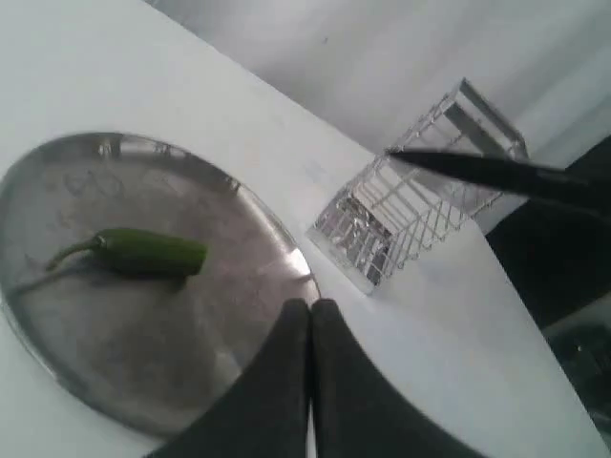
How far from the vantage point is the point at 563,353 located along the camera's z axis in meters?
2.62

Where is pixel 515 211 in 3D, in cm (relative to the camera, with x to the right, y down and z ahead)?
(49.0, 0.8, 110.2)

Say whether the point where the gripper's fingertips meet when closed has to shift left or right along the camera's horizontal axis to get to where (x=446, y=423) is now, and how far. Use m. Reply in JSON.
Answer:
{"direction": "right", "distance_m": 0.134}

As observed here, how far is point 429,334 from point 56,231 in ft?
1.38

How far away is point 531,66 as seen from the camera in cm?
82.8

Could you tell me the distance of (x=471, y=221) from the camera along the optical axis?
1.04 metres

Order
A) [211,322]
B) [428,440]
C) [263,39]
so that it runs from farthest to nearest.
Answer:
1. [263,39]
2. [211,322]
3. [428,440]

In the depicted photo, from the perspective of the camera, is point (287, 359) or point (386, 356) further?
point (386, 356)

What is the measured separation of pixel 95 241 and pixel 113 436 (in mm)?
112

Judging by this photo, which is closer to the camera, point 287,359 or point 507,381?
point 287,359

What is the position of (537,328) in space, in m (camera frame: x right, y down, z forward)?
(0.413, 0.215, 0.843)

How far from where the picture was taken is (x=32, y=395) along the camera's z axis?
224mm

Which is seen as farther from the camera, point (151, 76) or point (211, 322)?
point (151, 76)

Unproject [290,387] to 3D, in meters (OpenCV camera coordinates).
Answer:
(-0.002, 0.029, 0.077)

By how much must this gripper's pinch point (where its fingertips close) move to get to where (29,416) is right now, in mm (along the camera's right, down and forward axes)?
(-128, 64, 97)

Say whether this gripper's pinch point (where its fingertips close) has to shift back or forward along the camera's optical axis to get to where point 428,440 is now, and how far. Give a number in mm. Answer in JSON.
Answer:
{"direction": "back", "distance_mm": 57}

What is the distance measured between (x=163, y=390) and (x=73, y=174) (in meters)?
0.16

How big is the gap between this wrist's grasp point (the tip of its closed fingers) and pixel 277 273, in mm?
306

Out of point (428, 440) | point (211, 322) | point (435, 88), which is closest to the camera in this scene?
point (428, 440)

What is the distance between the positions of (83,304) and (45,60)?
0.24 m

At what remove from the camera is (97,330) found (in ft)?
0.89

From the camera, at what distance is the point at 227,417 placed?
0.226 feet

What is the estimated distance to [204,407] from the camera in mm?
282

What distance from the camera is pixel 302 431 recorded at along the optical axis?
0.07 meters

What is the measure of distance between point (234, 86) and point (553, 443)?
61.5 cm

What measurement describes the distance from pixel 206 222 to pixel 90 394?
7.21 inches

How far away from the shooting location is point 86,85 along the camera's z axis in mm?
421
